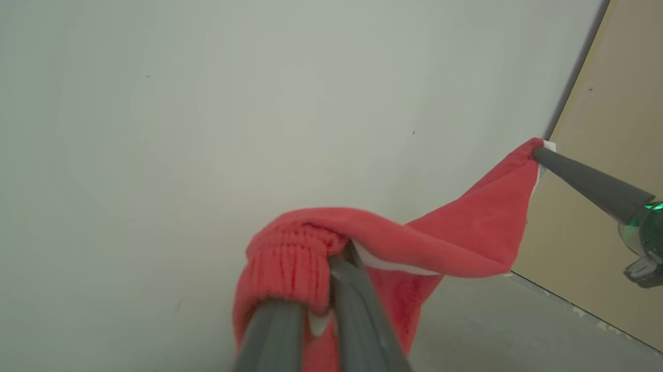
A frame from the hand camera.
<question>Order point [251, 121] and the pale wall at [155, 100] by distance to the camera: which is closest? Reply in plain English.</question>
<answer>Between point [251, 121] and the pale wall at [155, 100], the one closer to the camera is the pale wall at [155, 100].</answer>
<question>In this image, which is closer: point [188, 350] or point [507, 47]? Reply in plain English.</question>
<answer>Comparing point [188, 350] with point [507, 47], the nearer to the camera is point [188, 350].</answer>
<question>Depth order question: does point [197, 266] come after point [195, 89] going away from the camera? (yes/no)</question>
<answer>yes</answer>
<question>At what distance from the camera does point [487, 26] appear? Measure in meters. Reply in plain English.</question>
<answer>Point [487, 26] appears at a camera distance of 0.548 m.</answer>
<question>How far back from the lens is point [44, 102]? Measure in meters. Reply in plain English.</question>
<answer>Point [44, 102] is at a depth of 0.181 m.</answer>
